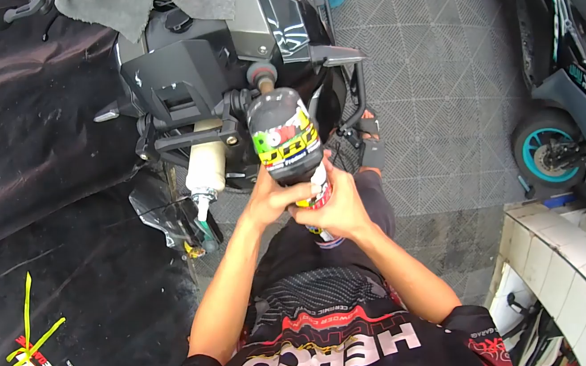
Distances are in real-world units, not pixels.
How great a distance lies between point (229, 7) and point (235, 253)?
37.3 centimetres

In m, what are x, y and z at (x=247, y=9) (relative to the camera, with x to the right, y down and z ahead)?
(-0.059, -0.267, 0.358)

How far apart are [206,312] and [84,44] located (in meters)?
1.18

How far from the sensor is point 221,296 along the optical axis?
376mm

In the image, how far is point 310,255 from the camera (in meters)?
0.57

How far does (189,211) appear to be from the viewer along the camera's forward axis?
1.50 metres

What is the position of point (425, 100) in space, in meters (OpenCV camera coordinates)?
(0.703, -0.409, 1.258)

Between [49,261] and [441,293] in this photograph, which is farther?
[49,261]

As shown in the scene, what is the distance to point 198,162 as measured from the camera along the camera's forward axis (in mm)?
409

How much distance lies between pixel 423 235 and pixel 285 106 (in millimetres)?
1406

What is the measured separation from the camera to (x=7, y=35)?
0.46 m

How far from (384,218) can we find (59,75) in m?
1.22

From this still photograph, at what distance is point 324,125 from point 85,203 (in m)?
1.00

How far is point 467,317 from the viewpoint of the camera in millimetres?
316

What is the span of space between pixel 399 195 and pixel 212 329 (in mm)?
1247

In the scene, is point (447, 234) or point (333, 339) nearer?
point (333, 339)

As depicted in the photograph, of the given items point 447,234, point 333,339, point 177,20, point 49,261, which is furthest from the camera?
point 447,234

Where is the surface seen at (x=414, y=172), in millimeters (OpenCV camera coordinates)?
(654, -50, 1366)

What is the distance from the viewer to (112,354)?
91.8 centimetres

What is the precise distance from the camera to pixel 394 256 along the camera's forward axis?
1.238 ft

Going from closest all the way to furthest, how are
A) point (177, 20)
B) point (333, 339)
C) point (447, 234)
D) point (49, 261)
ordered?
point (333, 339)
point (177, 20)
point (49, 261)
point (447, 234)

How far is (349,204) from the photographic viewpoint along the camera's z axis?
1.259ft
